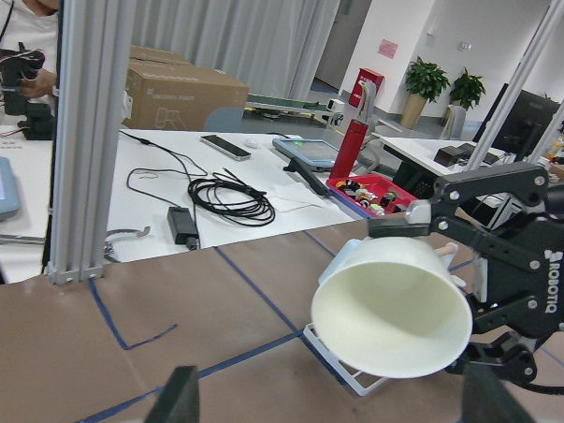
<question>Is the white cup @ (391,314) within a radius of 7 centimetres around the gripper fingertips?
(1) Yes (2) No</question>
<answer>2</answer>
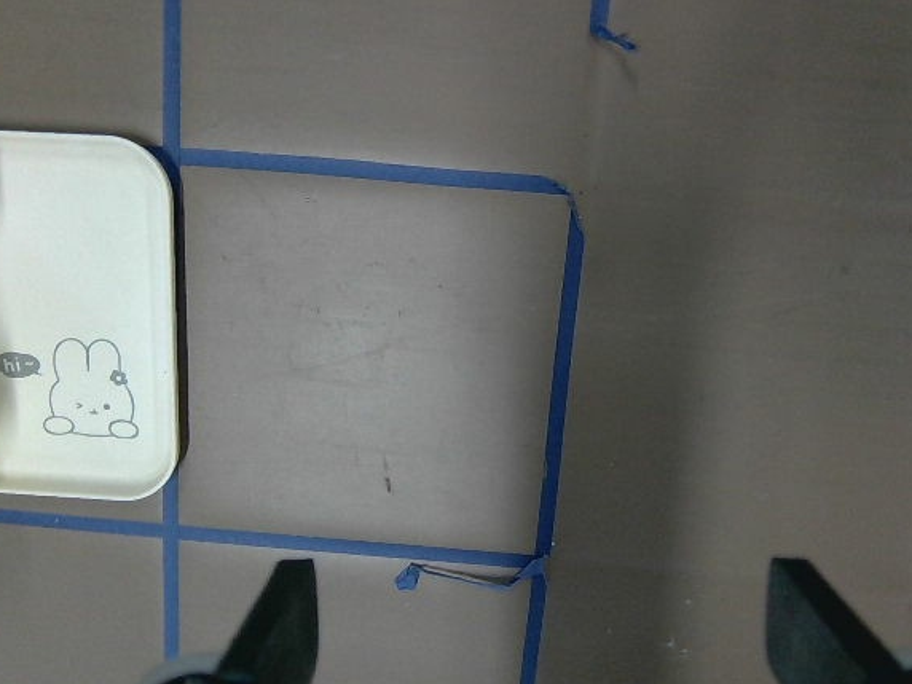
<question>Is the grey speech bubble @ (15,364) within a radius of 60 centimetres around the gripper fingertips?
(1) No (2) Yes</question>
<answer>2</answer>
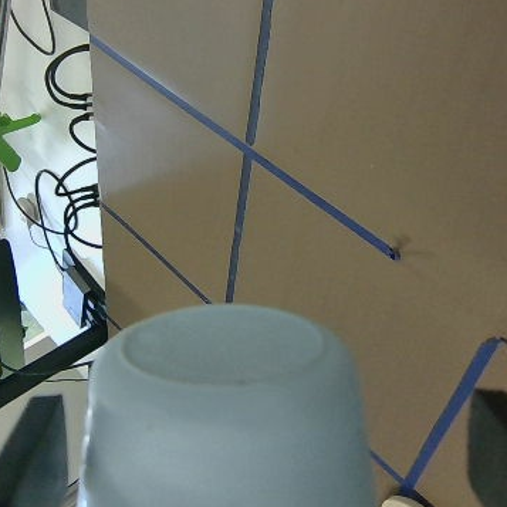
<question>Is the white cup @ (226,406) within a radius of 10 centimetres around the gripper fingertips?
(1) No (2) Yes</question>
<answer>2</answer>
